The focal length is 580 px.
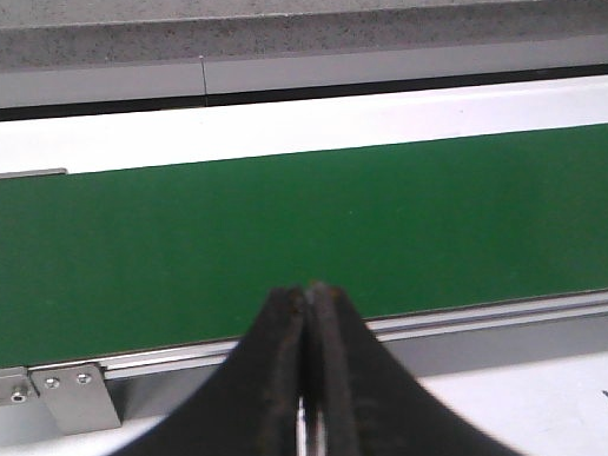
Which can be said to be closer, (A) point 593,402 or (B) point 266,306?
(B) point 266,306

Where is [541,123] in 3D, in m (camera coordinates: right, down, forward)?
(0.233, -0.103, 0.565)

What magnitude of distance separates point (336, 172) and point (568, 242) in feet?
0.512

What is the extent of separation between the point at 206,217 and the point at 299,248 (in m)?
0.066

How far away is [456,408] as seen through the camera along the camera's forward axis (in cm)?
36.2

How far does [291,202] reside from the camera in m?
0.387

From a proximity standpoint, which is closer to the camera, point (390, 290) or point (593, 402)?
point (390, 290)

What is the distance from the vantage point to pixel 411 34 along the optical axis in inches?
21.50

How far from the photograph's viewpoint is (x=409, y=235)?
1.205 feet

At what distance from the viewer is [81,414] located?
334 millimetres

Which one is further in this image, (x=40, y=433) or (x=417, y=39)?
(x=417, y=39)

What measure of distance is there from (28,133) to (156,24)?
16.1 cm

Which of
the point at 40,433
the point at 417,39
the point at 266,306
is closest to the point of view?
the point at 266,306

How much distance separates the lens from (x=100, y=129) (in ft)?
1.793

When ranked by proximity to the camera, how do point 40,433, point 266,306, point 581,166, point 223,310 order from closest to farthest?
point 266,306 → point 223,310 → point 40,433 → point 581,166

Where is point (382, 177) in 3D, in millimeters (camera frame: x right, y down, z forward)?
(55, -36, 404)

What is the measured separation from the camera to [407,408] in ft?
0.242

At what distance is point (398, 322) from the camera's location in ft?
1.074

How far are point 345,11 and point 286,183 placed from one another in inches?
8.31

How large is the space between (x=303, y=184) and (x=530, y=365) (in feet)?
0.623

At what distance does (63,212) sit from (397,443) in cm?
35.5

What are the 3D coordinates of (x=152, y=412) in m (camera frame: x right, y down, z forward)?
(-0.091, 0.111, 0.358)

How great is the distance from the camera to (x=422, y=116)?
1.868 ft
